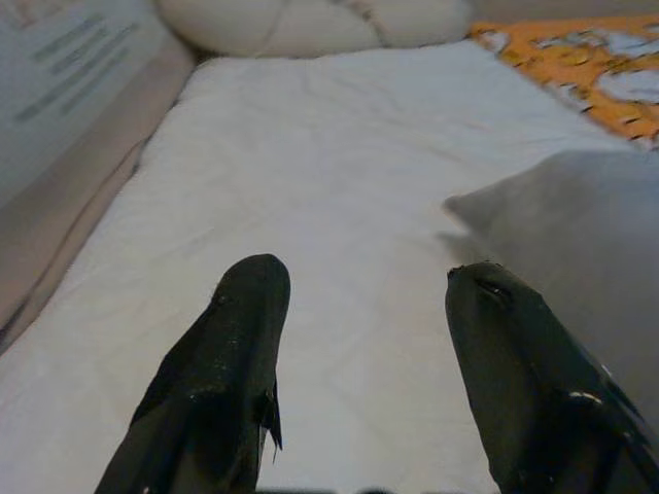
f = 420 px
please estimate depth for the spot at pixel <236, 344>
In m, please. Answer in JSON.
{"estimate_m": 0.066}
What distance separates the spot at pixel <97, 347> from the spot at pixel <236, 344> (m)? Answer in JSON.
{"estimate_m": 0.358}
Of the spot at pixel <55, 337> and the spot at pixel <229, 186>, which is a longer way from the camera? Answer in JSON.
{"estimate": "spot at pixel <229, 186>"}
